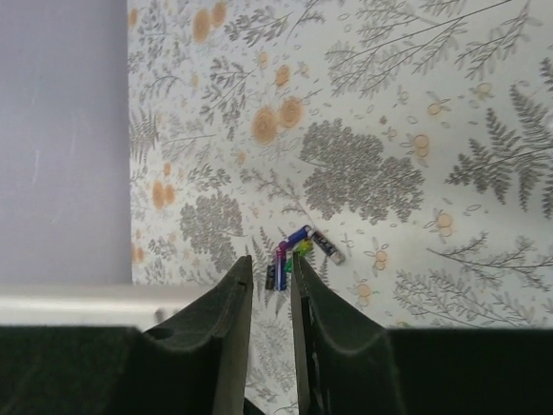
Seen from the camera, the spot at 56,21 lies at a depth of 0.608 m.
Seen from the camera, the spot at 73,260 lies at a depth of 0.679 m.
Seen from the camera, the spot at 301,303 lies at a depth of 0.102 m.
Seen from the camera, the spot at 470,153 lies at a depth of 0.250 m.
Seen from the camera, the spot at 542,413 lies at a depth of 0.030 m.
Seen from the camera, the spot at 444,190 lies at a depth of 0.265 m.
